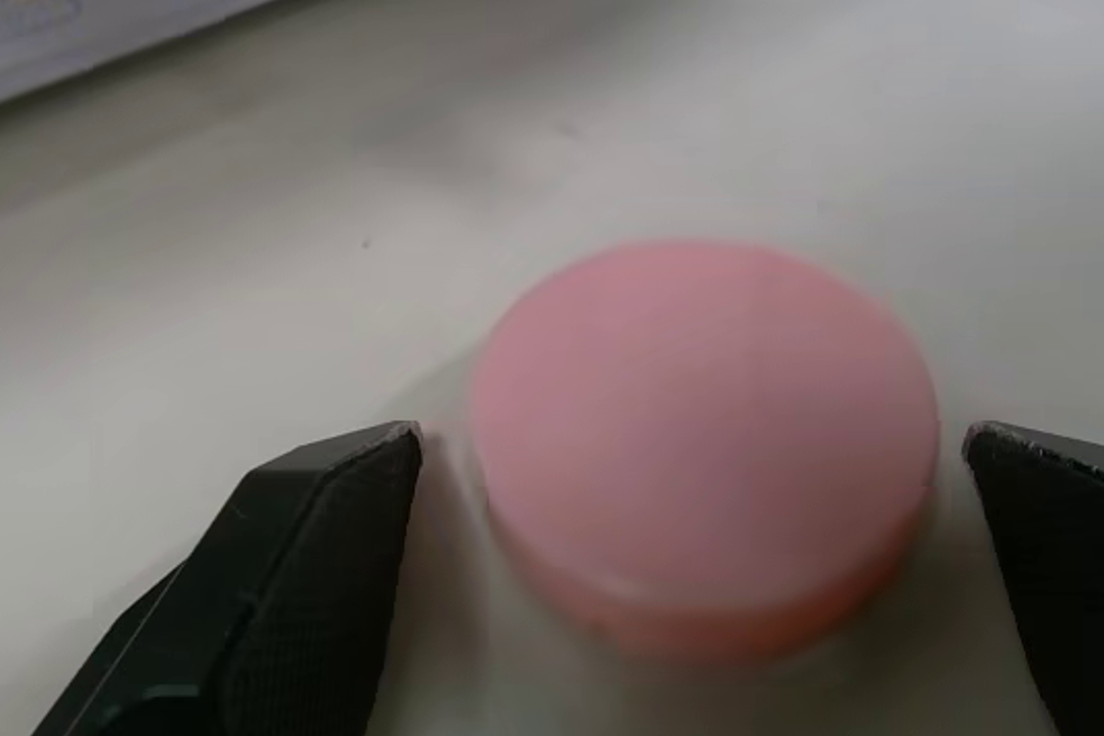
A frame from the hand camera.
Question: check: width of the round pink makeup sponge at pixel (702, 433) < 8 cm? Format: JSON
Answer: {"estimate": true}

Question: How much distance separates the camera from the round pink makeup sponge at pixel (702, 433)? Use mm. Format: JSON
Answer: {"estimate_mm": 84}

